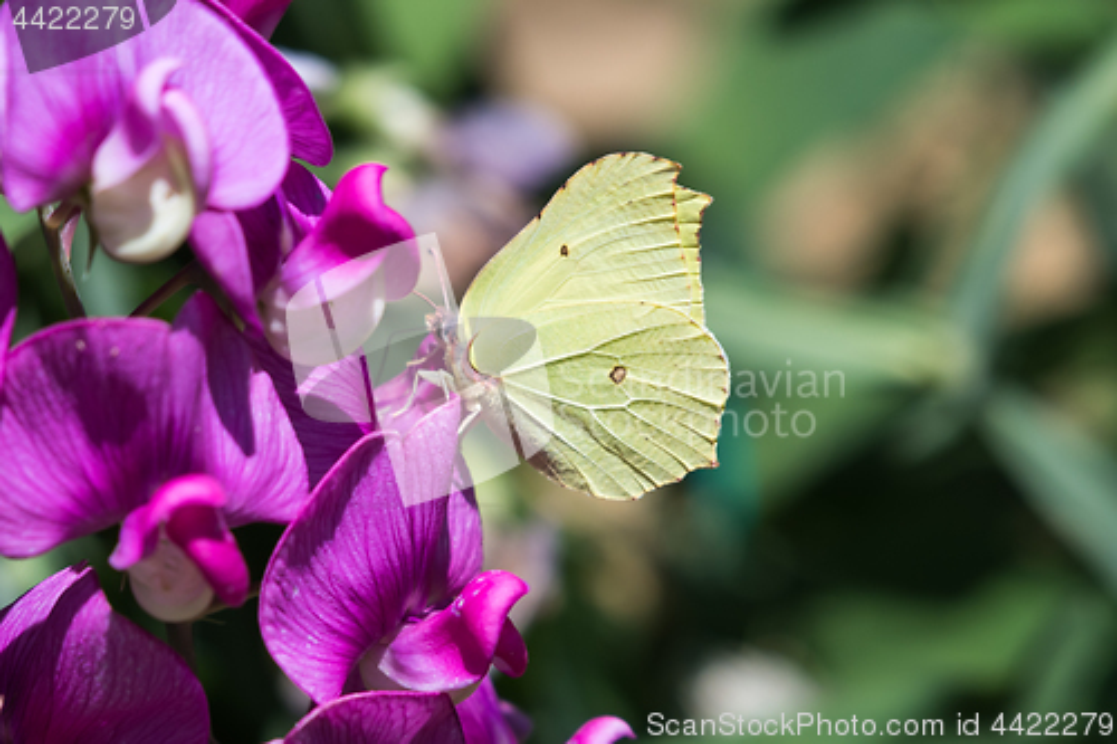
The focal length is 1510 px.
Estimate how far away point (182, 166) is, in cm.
12.7
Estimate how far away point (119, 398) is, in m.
0.123
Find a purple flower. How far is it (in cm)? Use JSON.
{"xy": [389, 575], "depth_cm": 13.8}
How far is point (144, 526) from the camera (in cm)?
12.5
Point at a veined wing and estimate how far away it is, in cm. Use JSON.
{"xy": [602, 244], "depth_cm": 17.2}
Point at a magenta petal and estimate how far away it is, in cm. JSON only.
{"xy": [351, 570], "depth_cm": 13.4}
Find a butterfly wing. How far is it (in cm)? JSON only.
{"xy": [606, 331], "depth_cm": 17.6}
